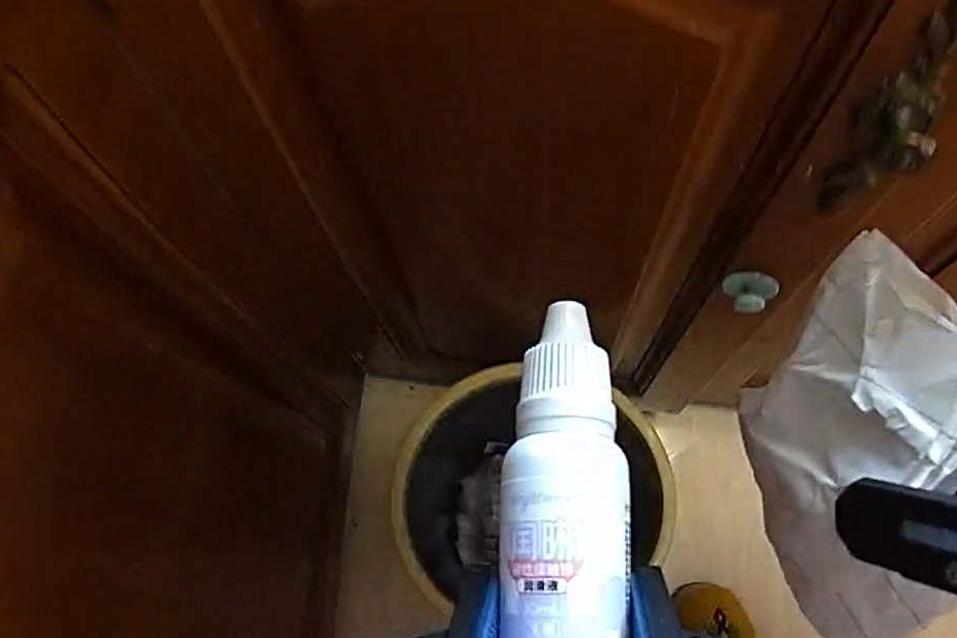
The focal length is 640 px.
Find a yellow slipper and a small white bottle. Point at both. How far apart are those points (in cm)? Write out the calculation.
Yellow slipper: pixel (707, 610), depth ≈ 70.2 cm
Small white bottle: pixel (563, 545), depth ≈ 11.1 cm
Offset in the image plane ≈ 25.9 cm
Depth offset = 70.2 - 11.1 = 59.1 cm
Distance = √(offset in the image plane² + depth offset²) = √(25.9² + 59.1²) = 64.5 cm
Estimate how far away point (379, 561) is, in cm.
70.8
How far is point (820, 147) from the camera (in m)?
0.231
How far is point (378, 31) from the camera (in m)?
0.193
